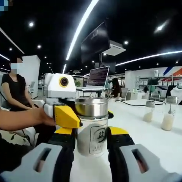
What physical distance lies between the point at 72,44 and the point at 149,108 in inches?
127.71

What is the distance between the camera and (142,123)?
0.842 ft

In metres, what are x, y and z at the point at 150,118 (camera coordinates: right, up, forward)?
(0.252, -0.119, 0.256)

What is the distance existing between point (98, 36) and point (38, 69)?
5.25 metres

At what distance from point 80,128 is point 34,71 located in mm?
5134

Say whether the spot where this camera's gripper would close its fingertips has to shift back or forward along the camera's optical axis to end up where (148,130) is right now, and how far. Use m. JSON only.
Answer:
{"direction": "forward", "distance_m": 0.067}

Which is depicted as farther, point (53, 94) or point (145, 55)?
point (145, 55)

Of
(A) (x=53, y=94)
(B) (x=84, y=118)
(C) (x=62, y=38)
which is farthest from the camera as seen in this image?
(C) (x=62, y=38)

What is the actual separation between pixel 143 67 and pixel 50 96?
19.799ft

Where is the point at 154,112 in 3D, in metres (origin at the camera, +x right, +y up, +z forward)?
(0.416, -0.138, 0.385)

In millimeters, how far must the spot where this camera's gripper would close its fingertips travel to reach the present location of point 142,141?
150

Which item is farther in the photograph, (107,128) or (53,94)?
(53,94)

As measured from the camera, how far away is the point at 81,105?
9.1cm

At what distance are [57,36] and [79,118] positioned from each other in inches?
146.01

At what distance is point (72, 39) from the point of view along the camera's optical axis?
2.38 metres

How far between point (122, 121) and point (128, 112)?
153 mm

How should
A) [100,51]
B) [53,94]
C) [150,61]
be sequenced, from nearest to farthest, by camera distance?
1. [53,94]
2. [100,51]
3. [150,61]

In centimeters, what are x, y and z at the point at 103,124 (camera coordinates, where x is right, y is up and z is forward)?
(1.6, -4.2, 9.2)

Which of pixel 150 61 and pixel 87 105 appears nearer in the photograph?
pixel 87 105

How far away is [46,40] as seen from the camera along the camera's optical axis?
2.78 m

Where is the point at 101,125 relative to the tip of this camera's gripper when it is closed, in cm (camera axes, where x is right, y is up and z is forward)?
(0.0, 1.3, -3.8)

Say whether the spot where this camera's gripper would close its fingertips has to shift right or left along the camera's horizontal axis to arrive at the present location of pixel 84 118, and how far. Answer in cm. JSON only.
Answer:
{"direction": "left", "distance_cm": 1.9}

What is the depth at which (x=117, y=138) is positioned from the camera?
7.1cm

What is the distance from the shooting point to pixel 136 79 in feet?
16.43

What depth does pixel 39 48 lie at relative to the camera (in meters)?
3.36

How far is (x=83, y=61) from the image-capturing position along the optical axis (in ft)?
3.48

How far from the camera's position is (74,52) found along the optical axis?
14.013 feet
